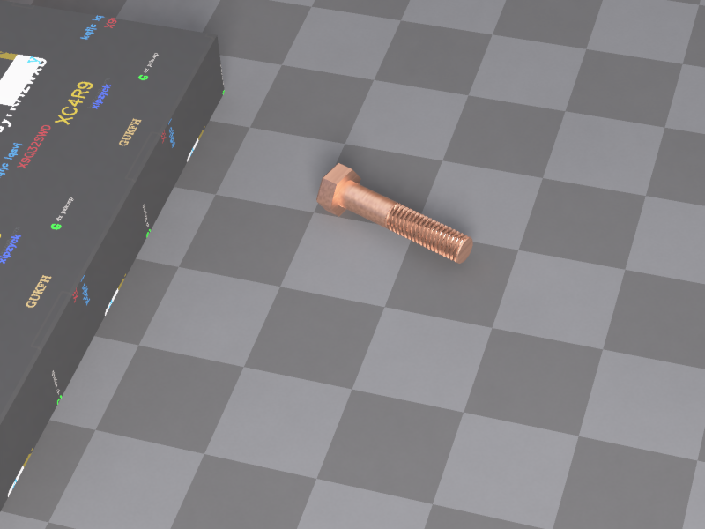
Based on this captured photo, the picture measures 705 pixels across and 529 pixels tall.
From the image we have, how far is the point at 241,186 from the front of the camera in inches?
20.25

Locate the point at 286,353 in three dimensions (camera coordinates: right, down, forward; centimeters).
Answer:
(-1.7, 2.3, 47.0)

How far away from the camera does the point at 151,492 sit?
1.445 ft

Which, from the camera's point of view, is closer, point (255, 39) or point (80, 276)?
point (80, 276)

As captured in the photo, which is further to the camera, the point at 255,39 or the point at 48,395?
the point at 255,39

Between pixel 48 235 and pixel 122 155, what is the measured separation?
0.113 ft

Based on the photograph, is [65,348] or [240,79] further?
[240,79]

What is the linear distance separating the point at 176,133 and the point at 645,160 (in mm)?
133

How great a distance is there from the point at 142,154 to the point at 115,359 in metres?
0.06

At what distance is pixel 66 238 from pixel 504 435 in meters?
0.12

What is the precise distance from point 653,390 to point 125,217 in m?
0.15

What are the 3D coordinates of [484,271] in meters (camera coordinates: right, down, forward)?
(0.036, 0.002, 0.487)

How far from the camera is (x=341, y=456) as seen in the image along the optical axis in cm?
44.5

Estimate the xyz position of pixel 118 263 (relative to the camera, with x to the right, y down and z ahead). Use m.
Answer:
(-0.063, 0.000, 0.483)

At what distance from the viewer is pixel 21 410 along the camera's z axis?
1.440ft

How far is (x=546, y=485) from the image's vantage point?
17.18 inches

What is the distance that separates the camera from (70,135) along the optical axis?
498 millimetres

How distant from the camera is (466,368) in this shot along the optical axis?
0.46 m

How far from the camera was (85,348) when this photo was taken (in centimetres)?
47.2

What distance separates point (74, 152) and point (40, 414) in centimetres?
8.0

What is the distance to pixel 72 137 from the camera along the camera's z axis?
49.7 centimetres

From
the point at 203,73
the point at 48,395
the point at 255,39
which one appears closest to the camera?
the point at 48,395

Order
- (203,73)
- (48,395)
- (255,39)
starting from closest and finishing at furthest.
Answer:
1. (48,395)
2. (203,73)
3. (255,39)
